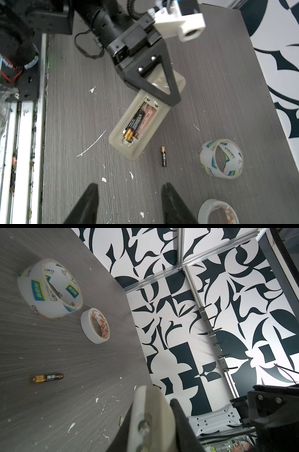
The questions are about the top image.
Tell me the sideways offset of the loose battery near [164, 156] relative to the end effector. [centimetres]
8.2 centimetres right, approximately.
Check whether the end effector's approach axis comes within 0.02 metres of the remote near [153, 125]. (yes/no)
No.
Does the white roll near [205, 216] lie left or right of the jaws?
Right, I think.
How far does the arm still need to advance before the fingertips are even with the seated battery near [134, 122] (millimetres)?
The seated battery near [134, 122] is 114 millimetres ahead.
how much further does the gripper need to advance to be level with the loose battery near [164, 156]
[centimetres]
About 21.3 centimetres.
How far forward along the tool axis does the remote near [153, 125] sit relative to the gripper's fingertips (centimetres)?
It's 11.2 centimetres.
